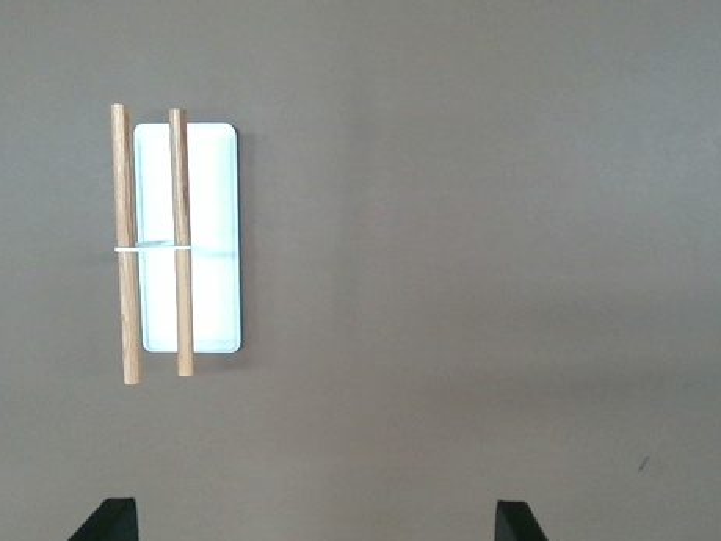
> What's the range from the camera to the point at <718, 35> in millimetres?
about 626 millimeters
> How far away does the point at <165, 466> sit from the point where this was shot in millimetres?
about 666 millimeters
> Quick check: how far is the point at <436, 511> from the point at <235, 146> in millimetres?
about 453 millimeters
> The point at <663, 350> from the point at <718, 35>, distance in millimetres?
about 325 millimeters
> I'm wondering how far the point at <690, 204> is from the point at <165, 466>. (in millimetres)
about 633 millimeters
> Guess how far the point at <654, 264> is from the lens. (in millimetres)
about 643 millimeters
